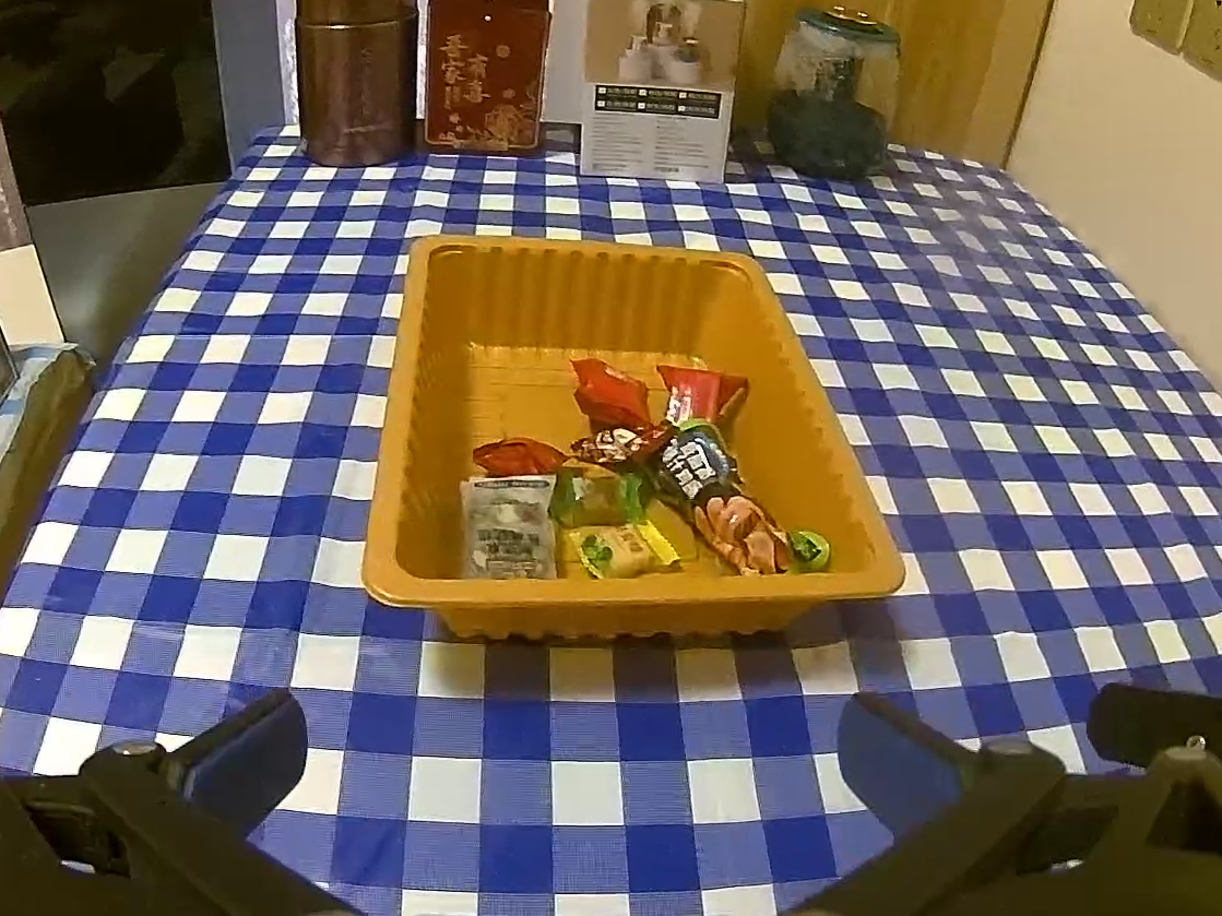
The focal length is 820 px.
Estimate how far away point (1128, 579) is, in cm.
39.3
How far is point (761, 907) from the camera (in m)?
0.271
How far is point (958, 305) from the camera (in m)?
0.584
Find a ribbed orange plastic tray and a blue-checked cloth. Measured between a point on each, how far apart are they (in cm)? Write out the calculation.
Ribbed orange plastic tray: pixel (495, 314), depth: about 48.6 cm
Blue-checked cloth: pixel (1089, 522), depth: about 42.4 cm
Gap in the image plane: about 38.3 cm
Depth gap = 48.6 - 42.4 = 6.2 cm
Distance = sqrt(gap in the image plane^2 + depth gap^2) = sqrt(38.3^2 + 6.2^2) = 38.8 cm
